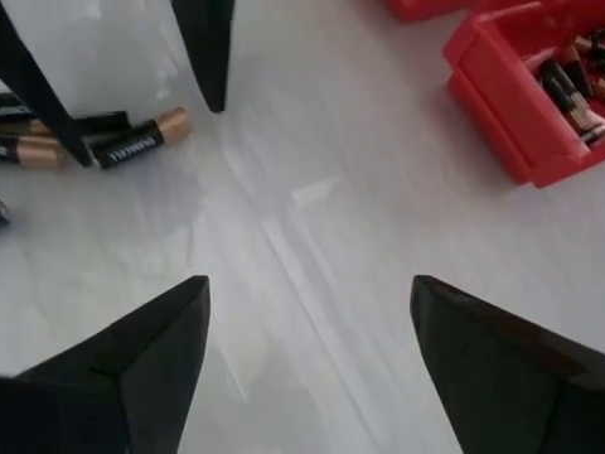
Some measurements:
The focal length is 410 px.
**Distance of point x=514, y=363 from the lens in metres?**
0.071m.

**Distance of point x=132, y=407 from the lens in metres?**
0.059m.

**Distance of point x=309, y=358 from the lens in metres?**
0.185m.

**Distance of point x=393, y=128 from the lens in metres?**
0.244m.

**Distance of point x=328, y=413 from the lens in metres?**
0.179m.

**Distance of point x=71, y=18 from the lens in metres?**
0.215m.

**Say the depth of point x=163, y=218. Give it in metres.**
0.190m.

